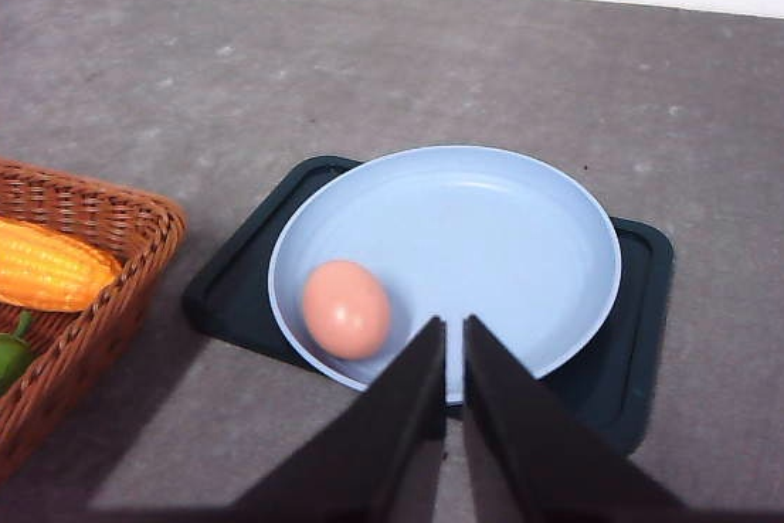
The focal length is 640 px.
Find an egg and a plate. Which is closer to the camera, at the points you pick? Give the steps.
Egg: at (345, 308), depth ≈ 32.3 cm
Plate: at (482, 240), depth ≈ 40.3 cm
Comparison: 32.3 < 40.3
Answer: egg
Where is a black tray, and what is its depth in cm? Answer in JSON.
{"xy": [631, 339], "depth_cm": 34.9}
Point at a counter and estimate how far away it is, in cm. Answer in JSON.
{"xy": [723, 112], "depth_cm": 52.2}
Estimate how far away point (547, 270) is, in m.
0.38
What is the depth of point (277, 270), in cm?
36.2
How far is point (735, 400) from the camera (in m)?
0.33
